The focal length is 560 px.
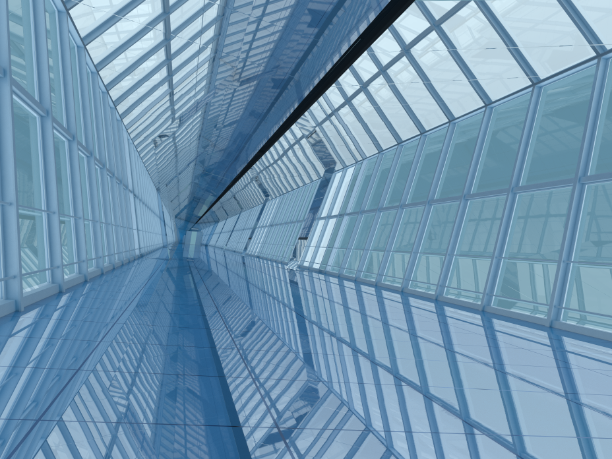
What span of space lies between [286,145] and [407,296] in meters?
5.92

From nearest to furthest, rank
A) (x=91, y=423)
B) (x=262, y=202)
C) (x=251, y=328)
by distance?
(x=91, y=423)
(x=251, y=328)
(x=262, y=202)

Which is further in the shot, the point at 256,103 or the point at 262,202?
the point at 262,202

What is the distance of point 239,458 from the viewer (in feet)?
8.10

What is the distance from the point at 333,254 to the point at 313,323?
632 inches

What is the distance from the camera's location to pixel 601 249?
40834 millimetres

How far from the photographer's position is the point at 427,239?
34511mm

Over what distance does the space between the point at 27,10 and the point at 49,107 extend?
24.0m

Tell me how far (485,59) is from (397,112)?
4253mm

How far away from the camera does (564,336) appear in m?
7.95

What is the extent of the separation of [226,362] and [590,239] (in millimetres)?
41586

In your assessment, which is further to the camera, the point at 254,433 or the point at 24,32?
the point at 24,32

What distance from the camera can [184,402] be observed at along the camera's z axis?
10.3 feet

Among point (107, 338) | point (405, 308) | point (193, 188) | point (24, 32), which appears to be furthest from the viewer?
point (193, 188)

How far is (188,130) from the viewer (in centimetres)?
1771

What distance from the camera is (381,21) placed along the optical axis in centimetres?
692

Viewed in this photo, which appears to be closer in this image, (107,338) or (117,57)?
(107,338)

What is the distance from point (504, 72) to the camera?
32.9ft

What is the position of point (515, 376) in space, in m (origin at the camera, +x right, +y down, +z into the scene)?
(1.57, 1.05, 4.70)

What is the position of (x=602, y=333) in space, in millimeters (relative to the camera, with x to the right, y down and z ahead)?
(3879, 1288, 8010)

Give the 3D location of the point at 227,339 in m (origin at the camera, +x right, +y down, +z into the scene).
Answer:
(-0.65, 0.87, 5.19)

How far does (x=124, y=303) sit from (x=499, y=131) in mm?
36744

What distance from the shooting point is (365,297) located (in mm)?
11568
